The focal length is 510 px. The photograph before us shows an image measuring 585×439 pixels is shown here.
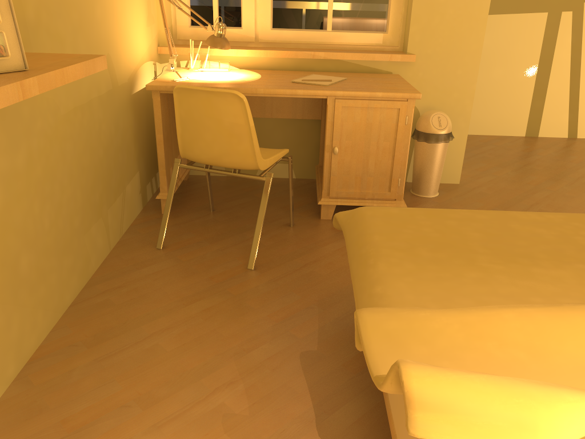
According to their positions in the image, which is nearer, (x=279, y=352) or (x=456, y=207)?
(x=279, y=352)

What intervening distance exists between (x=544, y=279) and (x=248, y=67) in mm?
2297

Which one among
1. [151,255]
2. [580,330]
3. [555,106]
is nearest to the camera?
[580,330]

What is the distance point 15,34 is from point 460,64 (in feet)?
8.73

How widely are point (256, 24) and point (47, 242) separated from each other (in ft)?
6.70

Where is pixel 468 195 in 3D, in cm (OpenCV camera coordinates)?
(114, -16, 328)

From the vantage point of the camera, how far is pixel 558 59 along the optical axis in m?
4.46

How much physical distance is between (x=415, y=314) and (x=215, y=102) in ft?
4.49

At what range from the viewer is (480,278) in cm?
146

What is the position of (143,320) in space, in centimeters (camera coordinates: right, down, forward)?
(-57, 39, 194)

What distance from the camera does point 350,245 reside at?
5.75 ft

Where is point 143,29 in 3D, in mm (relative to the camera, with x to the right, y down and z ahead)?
(-833, -1063, 2836)

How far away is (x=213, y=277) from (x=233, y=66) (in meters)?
1.55

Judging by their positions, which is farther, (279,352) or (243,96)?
(243,96)

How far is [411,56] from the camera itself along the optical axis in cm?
310

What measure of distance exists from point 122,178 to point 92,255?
504 mm

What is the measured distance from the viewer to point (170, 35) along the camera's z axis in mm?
3209

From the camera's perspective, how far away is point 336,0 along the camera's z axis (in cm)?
317

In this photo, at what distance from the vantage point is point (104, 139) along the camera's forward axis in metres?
2.32

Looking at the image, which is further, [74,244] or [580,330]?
[74,244]

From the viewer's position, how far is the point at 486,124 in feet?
15.5

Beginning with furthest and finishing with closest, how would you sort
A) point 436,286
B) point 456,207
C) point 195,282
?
point 456,207 → point 195,282 → point 436,286

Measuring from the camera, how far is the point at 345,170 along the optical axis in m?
2.74
